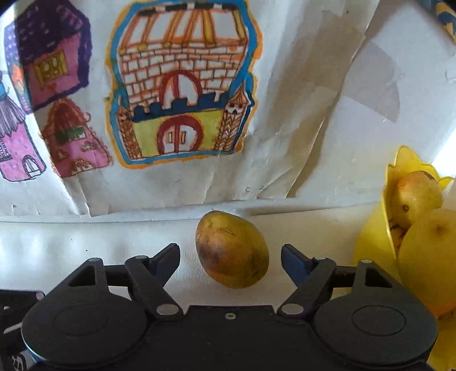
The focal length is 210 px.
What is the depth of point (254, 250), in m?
0.113
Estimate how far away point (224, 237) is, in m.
0.114
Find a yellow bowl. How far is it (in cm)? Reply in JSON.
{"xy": [376, 246], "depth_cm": 12.8}
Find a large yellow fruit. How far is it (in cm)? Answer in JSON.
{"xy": [231, 249], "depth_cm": 11.2}
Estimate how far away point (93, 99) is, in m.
0.087
